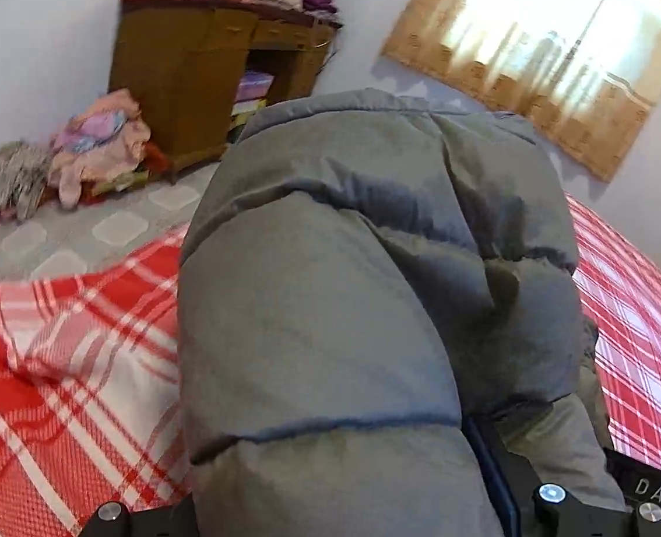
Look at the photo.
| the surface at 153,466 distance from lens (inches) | 4.9 |
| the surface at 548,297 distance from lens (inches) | 3.7 |
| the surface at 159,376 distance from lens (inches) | 6.1 |
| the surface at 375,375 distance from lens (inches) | 2.9 |
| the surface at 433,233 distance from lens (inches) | 4.1 |
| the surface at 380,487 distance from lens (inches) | 2.2 |
